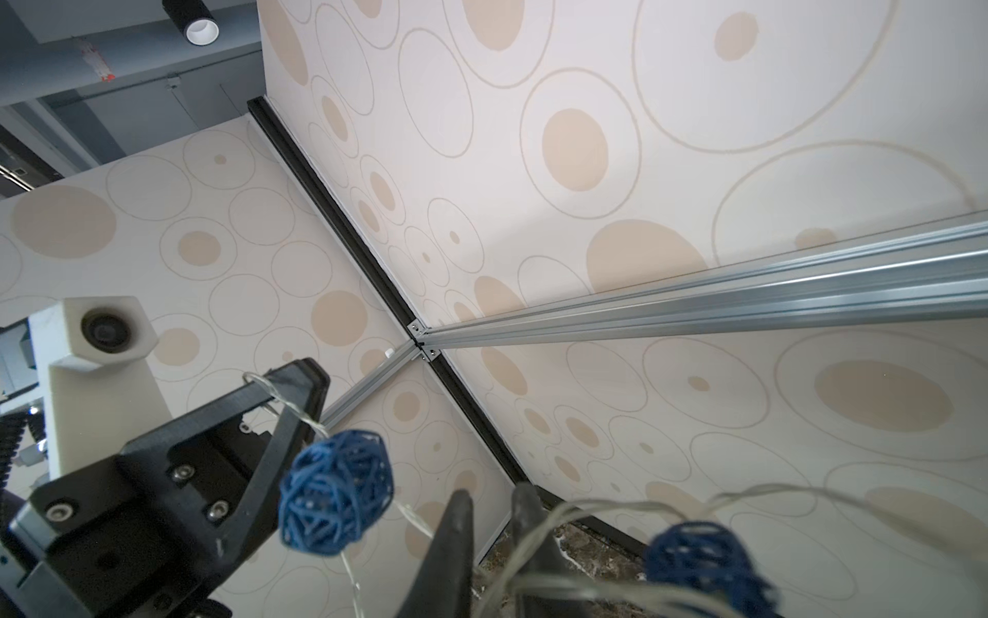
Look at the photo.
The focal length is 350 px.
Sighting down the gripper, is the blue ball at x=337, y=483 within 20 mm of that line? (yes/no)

No.

